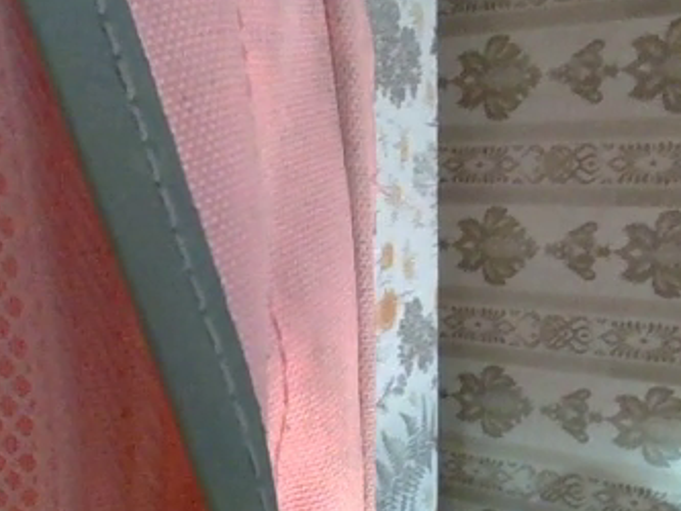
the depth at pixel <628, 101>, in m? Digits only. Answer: 0.641
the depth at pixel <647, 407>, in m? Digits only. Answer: 0.669
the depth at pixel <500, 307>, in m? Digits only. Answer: 0.714
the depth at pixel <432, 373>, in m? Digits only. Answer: 0.658
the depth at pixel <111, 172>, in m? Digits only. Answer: 0.067
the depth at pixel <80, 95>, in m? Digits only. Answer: 0.067
